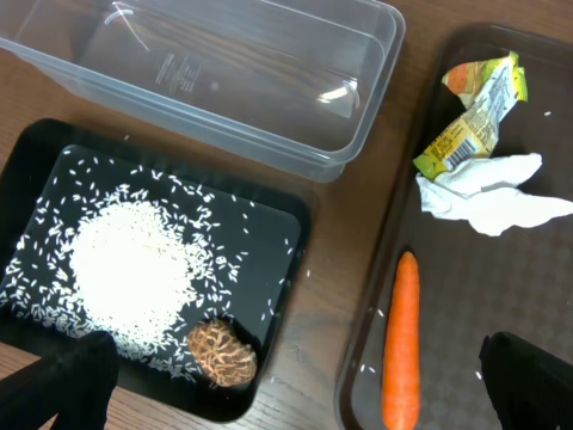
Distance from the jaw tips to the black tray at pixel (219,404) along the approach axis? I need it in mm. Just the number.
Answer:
148
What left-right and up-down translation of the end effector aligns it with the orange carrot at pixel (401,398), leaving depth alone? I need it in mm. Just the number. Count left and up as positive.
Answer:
-77, -187
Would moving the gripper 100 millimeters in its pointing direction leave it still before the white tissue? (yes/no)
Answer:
Yes.
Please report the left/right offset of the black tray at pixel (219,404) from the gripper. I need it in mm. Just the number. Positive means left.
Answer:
69
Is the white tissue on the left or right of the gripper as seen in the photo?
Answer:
right
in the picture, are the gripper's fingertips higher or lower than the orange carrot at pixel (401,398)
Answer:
Higher.
